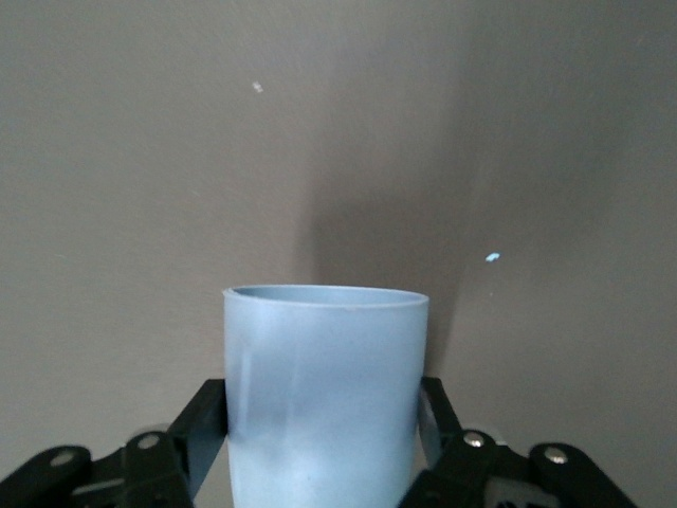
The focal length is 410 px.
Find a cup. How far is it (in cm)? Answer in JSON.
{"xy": [325, 359], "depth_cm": 12.4}
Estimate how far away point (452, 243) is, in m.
0.23
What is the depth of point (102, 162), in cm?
22.1
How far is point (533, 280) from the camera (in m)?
0.23
